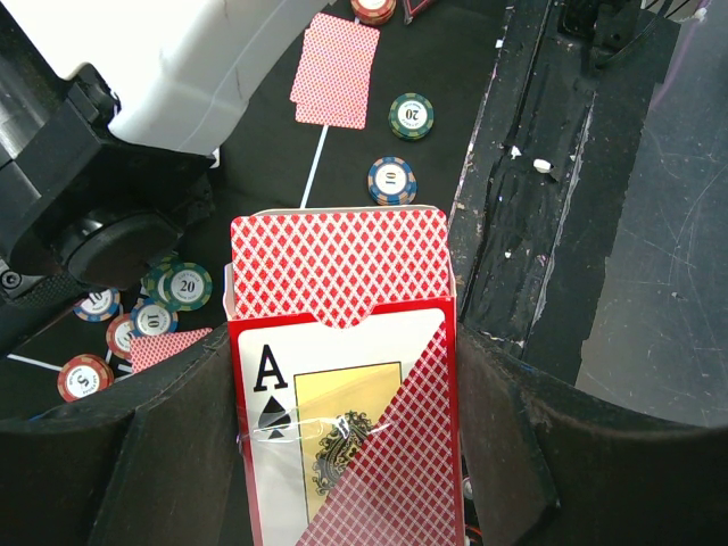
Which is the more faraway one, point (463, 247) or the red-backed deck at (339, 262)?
point (463, 247)
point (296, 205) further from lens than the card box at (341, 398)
yes
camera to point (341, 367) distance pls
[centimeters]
~13 cm
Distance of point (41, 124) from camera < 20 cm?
yes
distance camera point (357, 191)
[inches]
~16 in
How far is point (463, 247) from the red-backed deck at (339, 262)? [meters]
~0.31 m
